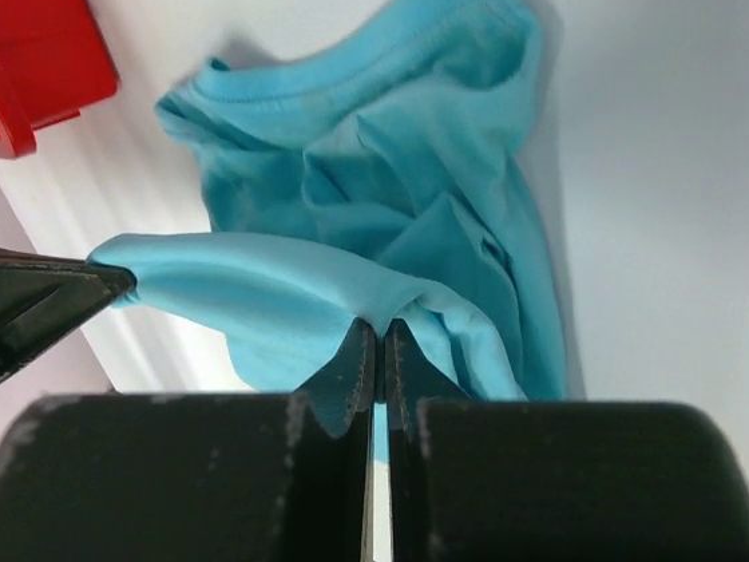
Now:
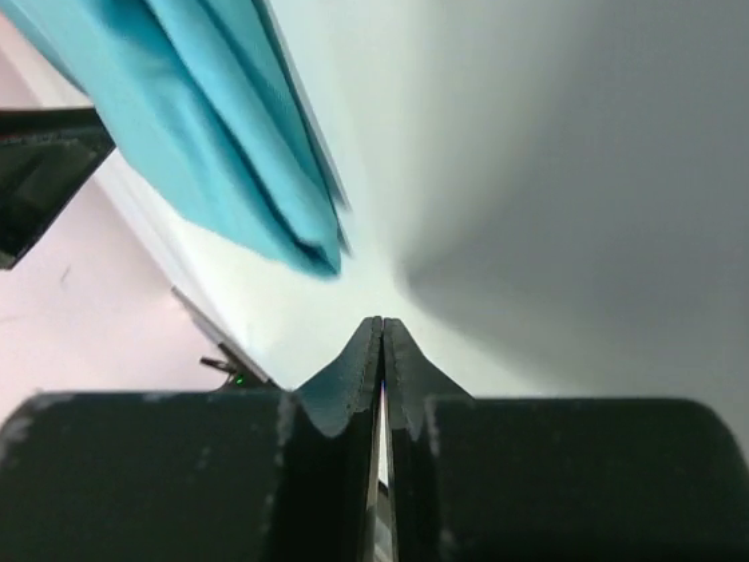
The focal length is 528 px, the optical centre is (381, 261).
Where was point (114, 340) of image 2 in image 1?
hidden
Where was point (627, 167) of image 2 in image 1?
out of view
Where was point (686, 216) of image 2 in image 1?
out of view
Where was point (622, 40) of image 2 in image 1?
out of view
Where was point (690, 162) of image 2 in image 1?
out of view
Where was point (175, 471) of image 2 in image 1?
on the gripper
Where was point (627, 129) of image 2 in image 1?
out of view
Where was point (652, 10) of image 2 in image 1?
out of view
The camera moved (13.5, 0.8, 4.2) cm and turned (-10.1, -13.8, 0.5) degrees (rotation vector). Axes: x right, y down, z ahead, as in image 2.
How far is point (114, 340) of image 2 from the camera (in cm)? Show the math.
Same point in image 1: hidden, so can't triangulate
Depth ≈ 87.8 cm
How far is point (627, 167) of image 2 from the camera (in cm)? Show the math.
Same point in image 1: out of view, so can't triangulate
Depth ≈ 8.1 cm
